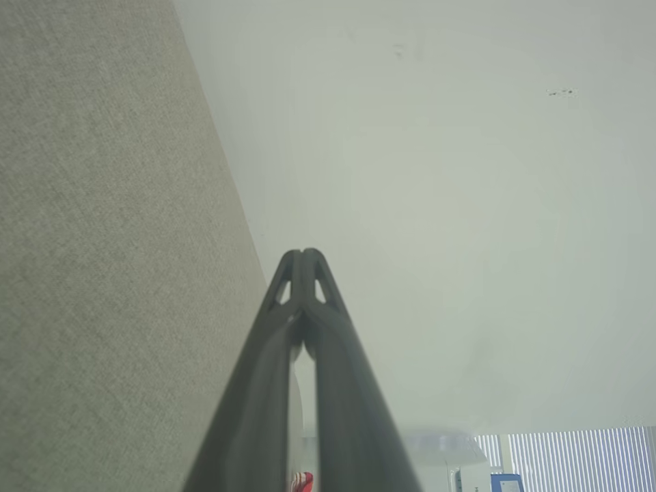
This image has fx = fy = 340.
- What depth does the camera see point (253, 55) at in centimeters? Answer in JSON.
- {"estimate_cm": 49.8}
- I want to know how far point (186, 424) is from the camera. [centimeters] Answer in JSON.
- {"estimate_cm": 25.0}
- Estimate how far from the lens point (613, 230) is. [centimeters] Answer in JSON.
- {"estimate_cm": 69.4}
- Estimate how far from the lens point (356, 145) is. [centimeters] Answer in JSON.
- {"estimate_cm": 58.7}
